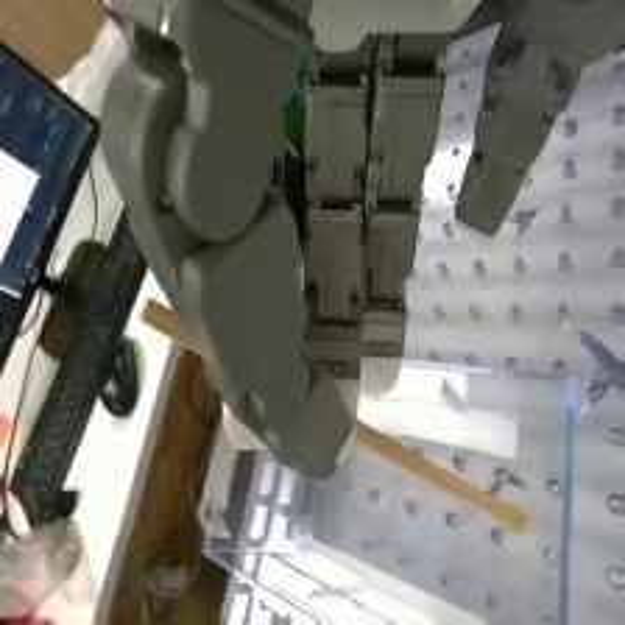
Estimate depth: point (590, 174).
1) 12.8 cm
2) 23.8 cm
2
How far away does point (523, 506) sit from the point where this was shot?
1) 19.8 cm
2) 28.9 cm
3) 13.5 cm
1
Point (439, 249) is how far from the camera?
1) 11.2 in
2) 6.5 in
1
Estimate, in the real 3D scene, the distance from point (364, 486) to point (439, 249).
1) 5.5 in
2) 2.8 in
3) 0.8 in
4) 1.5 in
1
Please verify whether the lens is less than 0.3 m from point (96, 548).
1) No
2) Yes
1
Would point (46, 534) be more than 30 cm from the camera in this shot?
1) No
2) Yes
2
